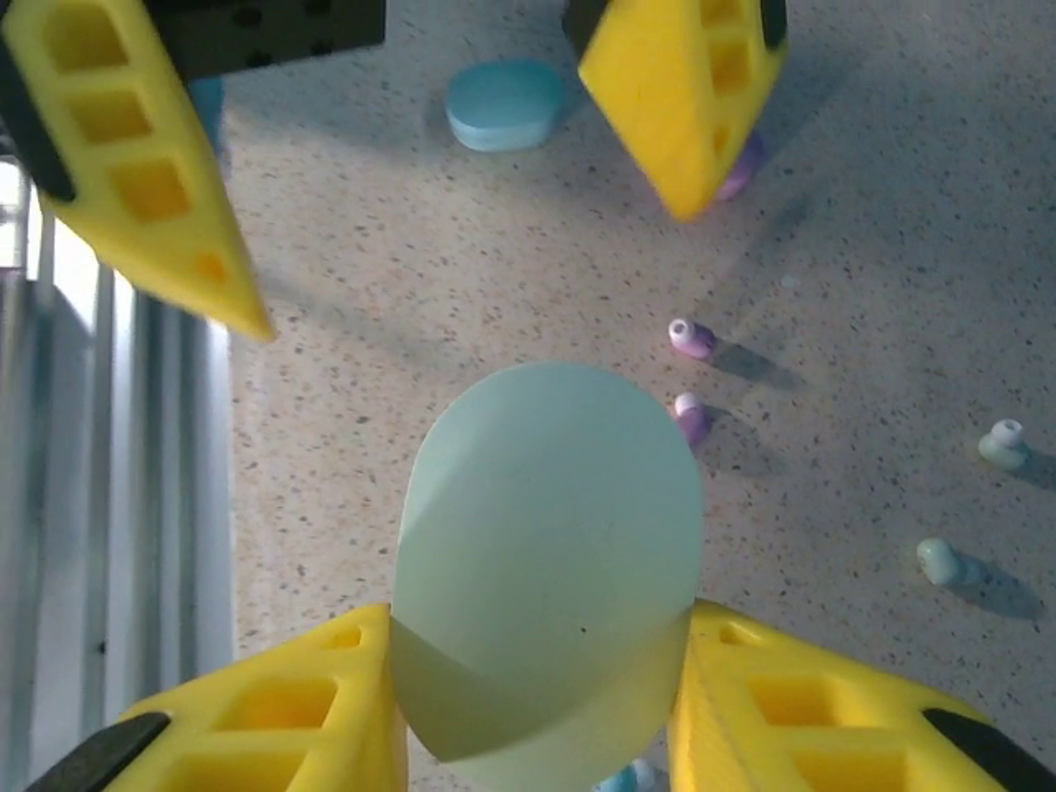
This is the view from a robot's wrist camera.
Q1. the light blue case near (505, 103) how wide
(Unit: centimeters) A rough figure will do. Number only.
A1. 6

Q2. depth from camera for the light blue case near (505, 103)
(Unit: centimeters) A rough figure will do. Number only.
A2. 32

